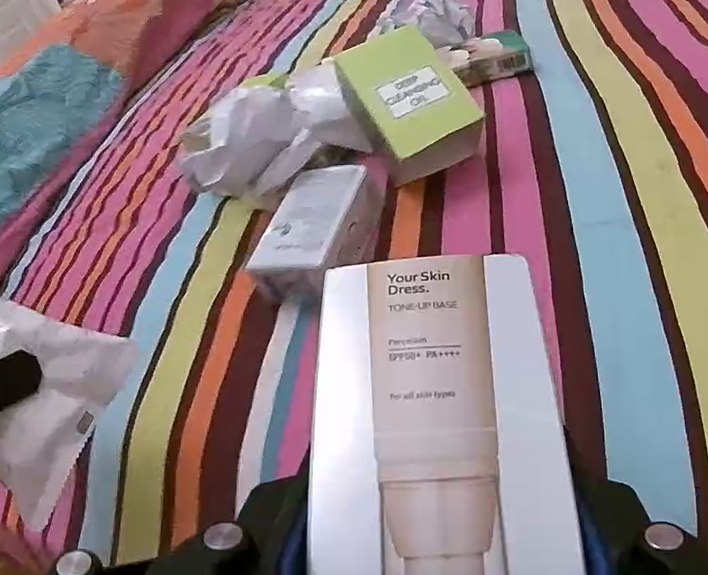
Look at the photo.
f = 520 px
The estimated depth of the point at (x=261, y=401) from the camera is 10 inches.
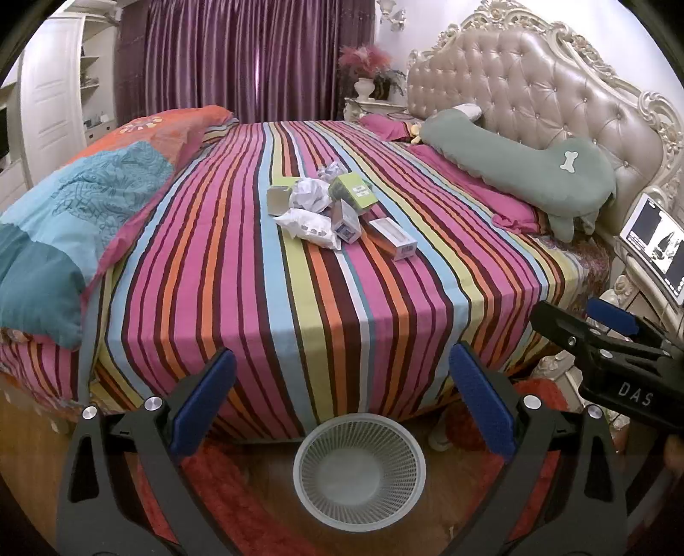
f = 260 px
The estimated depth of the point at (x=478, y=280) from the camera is 17 inches.
